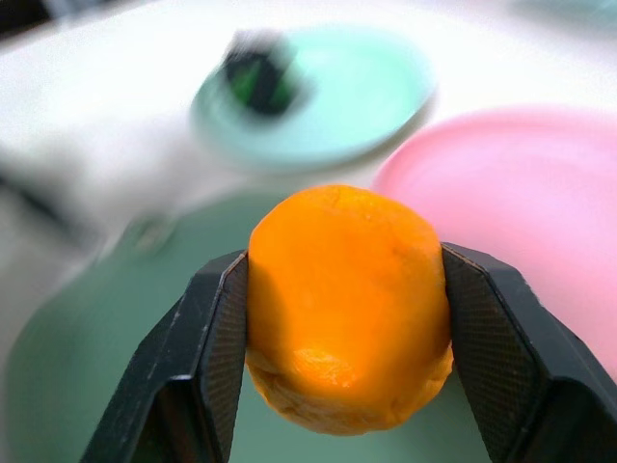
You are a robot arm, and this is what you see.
pixel x=410, y=172 range from camera: 258 millimeters
depth of pixel x=221, y=128: 330 millimeters
pixel x=345, y=427 observed depth: 86 millimeters
pixel x=420, y=295 → pixel x=221, y=128 length: 283 millimeters
distance from camera to pixel x=444, y=252: 93 millimeters
pixel x=428, y=362 to pixel x=290, y=337 dist: 31 millimeters
measured depth of pixel x=420, y=295: 85 millimeters
